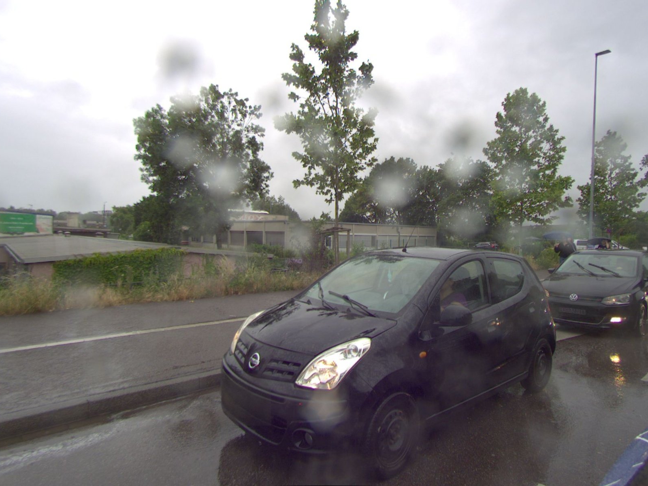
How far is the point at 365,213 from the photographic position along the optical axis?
77.2 m

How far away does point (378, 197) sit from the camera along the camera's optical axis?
3136 inches

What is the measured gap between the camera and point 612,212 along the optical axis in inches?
1079

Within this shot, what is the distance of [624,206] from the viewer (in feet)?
87.2

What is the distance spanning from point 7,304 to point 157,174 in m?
29.7

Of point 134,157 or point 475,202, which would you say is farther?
point 475,202

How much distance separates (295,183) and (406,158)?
67673 millimetres

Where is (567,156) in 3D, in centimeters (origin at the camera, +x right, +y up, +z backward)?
(1189, 408, -1954)

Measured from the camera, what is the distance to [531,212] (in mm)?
20982

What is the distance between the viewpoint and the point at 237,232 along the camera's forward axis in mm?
56258

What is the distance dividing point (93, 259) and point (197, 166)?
1848cm

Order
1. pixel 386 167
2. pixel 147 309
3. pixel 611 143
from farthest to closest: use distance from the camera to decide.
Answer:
pixel 386 167 → pixel 611 143 → pixel 147 309

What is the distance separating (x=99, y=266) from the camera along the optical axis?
17463 mm

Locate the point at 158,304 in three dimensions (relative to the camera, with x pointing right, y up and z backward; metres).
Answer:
(-3.11, -1.11, -7.55)

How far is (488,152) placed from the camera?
20.8 meters

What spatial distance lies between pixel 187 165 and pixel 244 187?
6526 mm

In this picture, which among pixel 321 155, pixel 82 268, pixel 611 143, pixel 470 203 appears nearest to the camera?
pixel 321 155

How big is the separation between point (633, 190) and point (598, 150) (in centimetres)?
498

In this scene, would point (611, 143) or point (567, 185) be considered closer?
point (567, 185)

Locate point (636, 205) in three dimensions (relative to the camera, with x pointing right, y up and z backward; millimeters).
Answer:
(21470, 2501, -27450)

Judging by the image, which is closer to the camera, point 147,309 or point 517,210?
point 147,309

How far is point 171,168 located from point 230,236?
94.1 ft

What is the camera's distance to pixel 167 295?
26.2ft
